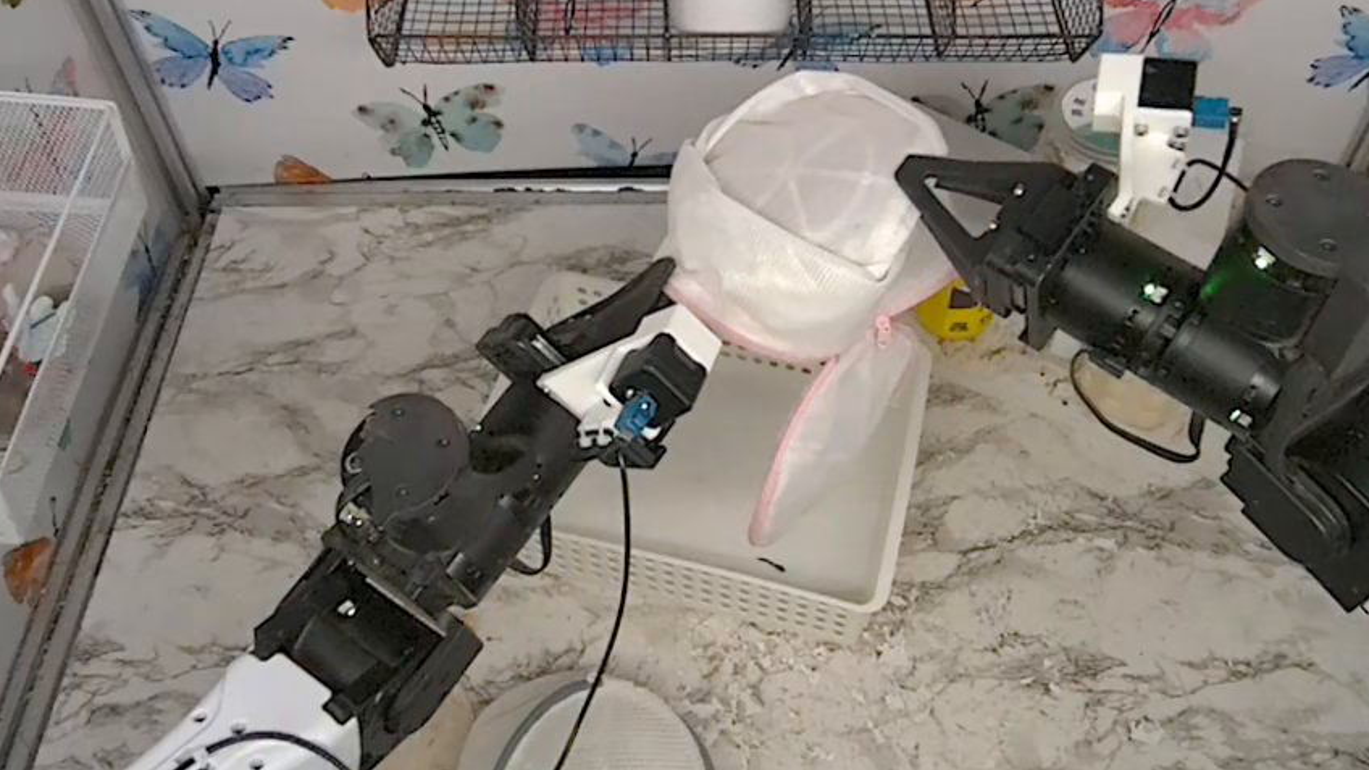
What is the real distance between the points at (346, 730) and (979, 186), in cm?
38.4
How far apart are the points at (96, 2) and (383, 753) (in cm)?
78.4
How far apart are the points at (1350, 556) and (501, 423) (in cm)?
38.0
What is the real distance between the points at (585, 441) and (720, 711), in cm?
37.8
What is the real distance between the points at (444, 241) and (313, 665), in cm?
70.7
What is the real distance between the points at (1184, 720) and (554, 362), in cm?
59.0
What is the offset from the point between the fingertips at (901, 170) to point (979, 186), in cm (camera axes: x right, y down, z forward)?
3.6, 1.0, -1.5
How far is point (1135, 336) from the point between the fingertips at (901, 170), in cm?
14.4
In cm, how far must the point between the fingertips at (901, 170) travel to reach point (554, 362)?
19.9
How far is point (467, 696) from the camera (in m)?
0.906
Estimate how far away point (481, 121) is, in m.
1.229
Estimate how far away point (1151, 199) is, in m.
0.581
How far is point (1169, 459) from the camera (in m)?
0.569
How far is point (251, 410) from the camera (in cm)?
107.4
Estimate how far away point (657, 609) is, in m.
0.947
